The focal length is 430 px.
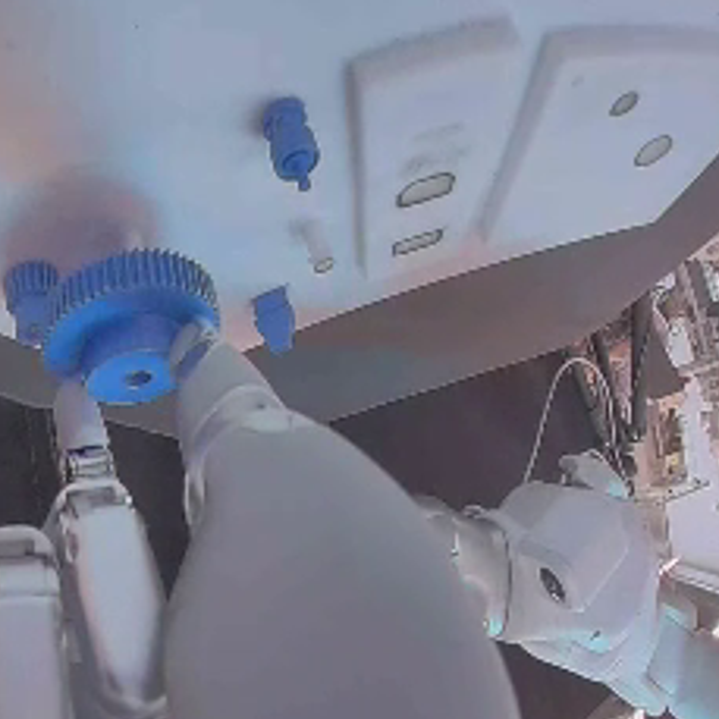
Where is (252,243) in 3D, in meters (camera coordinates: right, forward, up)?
(-0.043, 0.179, 0.041)

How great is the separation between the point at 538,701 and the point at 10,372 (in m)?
1.564

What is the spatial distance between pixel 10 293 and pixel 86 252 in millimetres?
31

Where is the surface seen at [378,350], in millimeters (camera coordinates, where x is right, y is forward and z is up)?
(17, 388, 7)

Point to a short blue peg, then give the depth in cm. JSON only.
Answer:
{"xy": [293, 142], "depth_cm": 11.9}

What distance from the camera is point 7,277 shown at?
116 millimetres

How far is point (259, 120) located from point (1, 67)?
7.2 cm

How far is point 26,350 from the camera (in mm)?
171

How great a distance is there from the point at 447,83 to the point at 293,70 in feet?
0.155

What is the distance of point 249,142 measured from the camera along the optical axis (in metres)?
0.129

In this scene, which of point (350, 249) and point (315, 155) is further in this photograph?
point (350, 249)

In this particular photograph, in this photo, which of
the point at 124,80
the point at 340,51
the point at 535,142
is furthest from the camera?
the point at 535,142

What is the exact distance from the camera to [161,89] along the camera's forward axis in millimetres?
98

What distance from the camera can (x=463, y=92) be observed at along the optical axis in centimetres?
13.4

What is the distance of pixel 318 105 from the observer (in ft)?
0.415

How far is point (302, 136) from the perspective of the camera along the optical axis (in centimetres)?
12.1

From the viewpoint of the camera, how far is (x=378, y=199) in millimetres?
171

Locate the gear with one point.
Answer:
(130,318)
